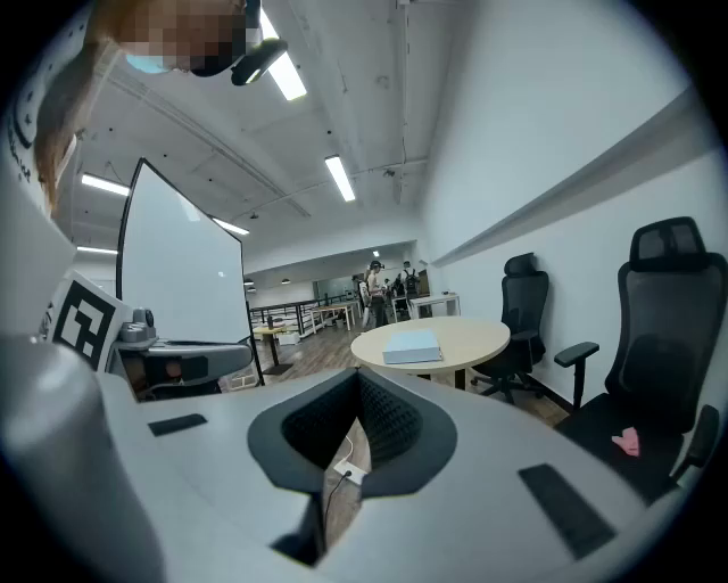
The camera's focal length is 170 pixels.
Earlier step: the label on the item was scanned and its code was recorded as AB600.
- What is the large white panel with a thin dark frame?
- It is a whiteboard.
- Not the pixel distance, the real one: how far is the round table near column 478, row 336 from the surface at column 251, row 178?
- 3.78 m
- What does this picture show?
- It is a fisheye view of a white-walled indoor workspace with a round table, black chairs, a whiteboard and a few people in the background.
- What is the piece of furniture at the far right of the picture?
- A black office chair.
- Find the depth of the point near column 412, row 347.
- 0.70 m
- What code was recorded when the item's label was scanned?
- AB600
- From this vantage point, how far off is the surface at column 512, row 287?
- 1.17 m
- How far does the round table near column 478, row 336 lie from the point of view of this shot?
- 0.80 m
